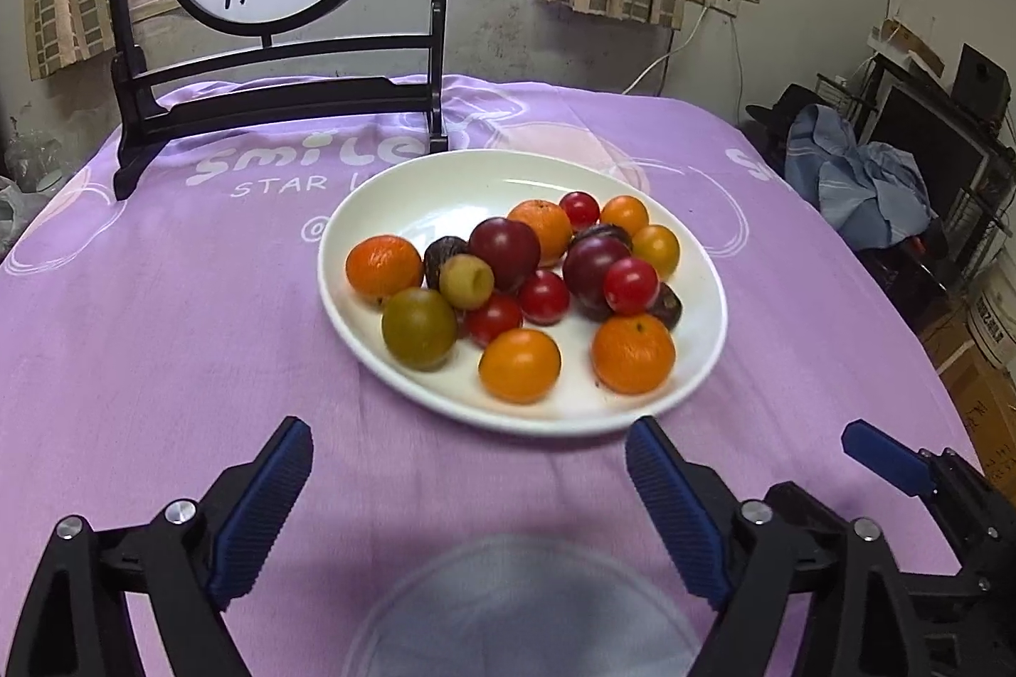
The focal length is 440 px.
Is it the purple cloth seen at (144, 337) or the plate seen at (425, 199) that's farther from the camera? The plate is more distant.
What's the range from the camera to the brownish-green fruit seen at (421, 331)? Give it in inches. About 8.0 inches from the camera.
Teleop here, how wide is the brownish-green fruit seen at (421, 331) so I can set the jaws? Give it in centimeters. Approximately 3.7 centimeters.
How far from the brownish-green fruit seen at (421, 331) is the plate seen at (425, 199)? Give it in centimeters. Approximately 15.0 centimeters.
